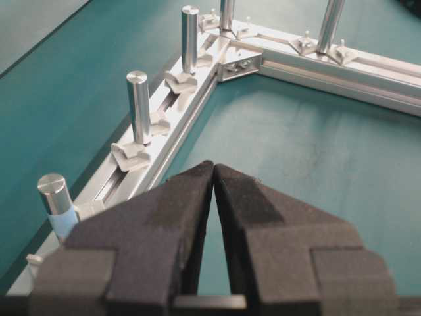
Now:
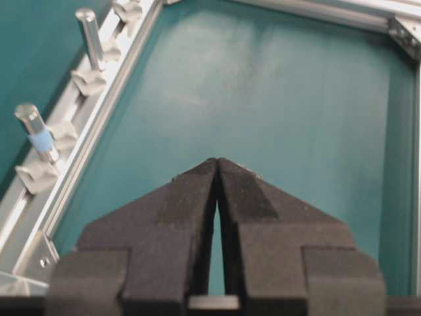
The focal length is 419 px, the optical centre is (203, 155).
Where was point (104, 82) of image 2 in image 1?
[148, 156]
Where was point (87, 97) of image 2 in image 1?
[125, 172]
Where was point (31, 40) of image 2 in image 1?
[70, 107]
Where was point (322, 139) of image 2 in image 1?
[408, 247]
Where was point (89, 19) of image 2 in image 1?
[140, 81]
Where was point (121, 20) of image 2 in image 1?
[172, 92]
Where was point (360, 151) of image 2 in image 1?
out of view
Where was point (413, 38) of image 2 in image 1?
out of view
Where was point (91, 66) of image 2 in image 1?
[135, 138]
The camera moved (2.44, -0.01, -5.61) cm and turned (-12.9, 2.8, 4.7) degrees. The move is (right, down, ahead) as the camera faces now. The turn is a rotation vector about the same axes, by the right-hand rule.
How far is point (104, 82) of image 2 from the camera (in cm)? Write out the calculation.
In image 1: (148, 156)
Lens distortion: small
With the camera's turn undone = (148, 156) rotated by (12.9, -2.8, -4.7) degrees = (122, 65)
Disparity in x = 122 - 104 = 18 px
Pixels from centre = 122 - 203 = -81 px
Depth = (focal length · move right - pixels from centre · move ahead) / disparity = (419 · 2.44 - (-81) · (-5.61)) / 18 = (1022.36 - 454.41) / 18 = 567.95 / 18 = 31.6 cm
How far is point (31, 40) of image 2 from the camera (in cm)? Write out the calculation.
In image 1: (70, 107)
Lens distortion: small
With the camera's turn undone = (70, 107) rotated by (12.9, -2.8, -4.7) degrees = (32, 19)
Disparity in y = 19 - 40 = -21 px
Pixels from centre = 19 - 155 = -136 px
Depth = (focal length · move down - pixels from centre · move ahead) / disparity = (419 · (-0.01) - (-136) · (-5.61)) / (-21) = (-4.19 - 762.96) / (-21) = -767.15 / (-21) = 36.5 cm
